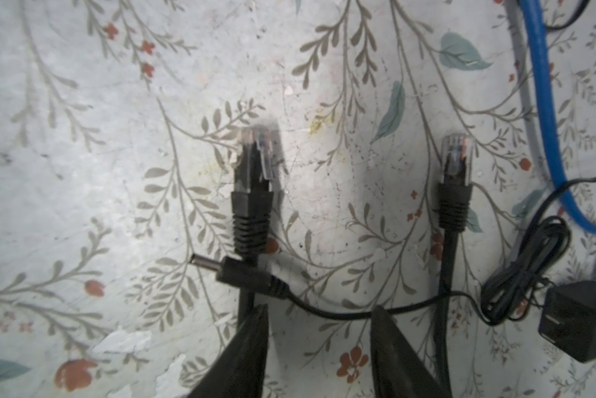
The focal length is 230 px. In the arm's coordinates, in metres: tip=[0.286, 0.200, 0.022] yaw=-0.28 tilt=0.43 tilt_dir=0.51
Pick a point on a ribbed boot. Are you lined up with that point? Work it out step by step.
Ribbed boot: pixel (250, 223)
Spot straight below the gripper: (307, 295)
Offset right in the picture ≈ -0.024 m
Offset up in the picture ≈ 0.038 m
Picture right, in the arm's axes = (cos(yaw), sin(yaw)) = (cos(-0.28), sin(-0.28)) = (0.961, -0.276)
Picture up, in the arm's axes = (-sin(yaw), cos(yaw)) = (0.276, 0.961)
Move = offset right × picture right + offset up × picture up = -0.024 × (0.961, -0.276) + 0.038 × (0.276, 0.961) = (-0.013, 0.043) m
Target = tip + move = (0.286, 0.200) + (-0.013, 0.043) = (0.273, 0.243) m
Distance to move = √((-0.013)² + 0.043²) = 0.045 m
Lined up (within 0.02 m)? 0.045 ≥ 0.02, so no
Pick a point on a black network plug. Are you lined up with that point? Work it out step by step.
Black network plug: pixel (253, 162)
Spot straight below the gripper: (307, 295)
Offset right in the picture ≈ -0.022 m
Offset up in the picture ≈ 0.058 m
Picture right, in the arm's axes = (cos(yaw), sin(yaw)) = (cos(-0.28), sin(-0.28)) = (0.961, -0.276)
Picture up, in the arm's axes = (-sin(yaw), cos(yaw)) = (0.276, 0.961)
Move = offset right × picture right + offset up × picture up = -0.022 × (0.961, -0.276) + 0.058 × (0.276, 0.961) = (-0.005, 0.062) m
Target = tip + move = (0.286, 0.200) + (-0.005, 0.062) = (0.281, 0.262) m
Distance to move = √((-0.005)² + 0.062²) = 0.062 m
Lined up (within 0.02 m)? 0.062 ≥ 0.02, so no
